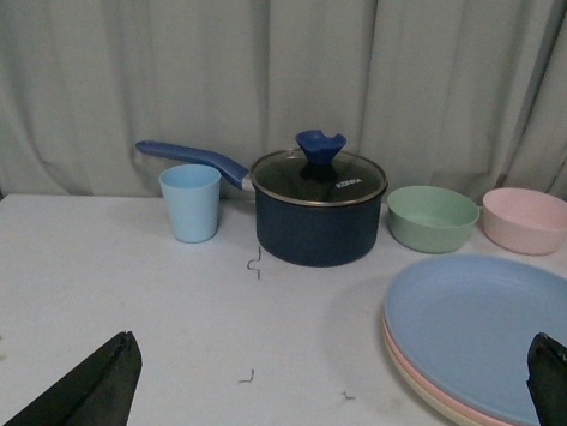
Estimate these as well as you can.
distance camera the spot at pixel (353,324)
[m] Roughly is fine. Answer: 0.49 m
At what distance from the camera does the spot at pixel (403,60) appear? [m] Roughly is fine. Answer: 0.59 m
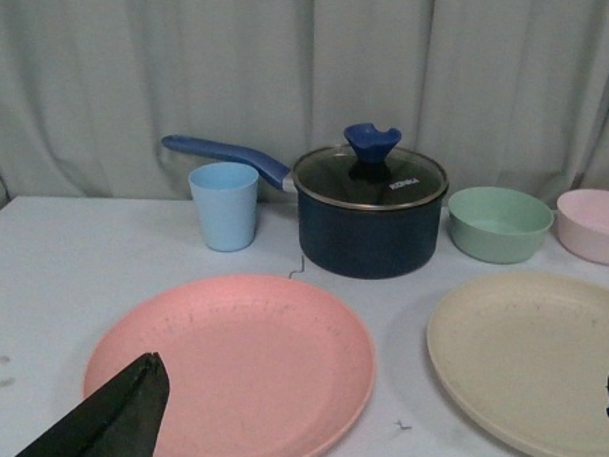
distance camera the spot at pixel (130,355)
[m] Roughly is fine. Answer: 0.46 m
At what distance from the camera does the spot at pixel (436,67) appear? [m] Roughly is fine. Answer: 0.60 m
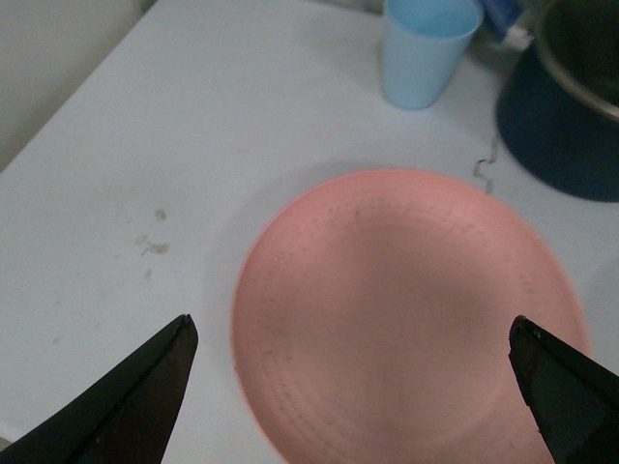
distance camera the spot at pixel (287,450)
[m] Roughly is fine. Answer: 0.21 m
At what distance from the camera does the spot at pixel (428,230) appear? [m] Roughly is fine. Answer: 0.30 m
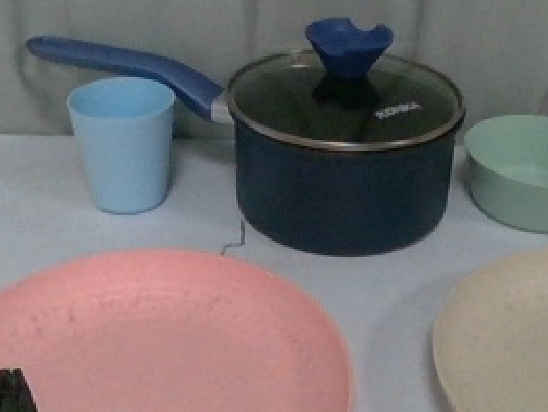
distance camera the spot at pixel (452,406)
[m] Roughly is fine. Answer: 0.43 m
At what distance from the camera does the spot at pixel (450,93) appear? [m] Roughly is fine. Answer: 0.60 m
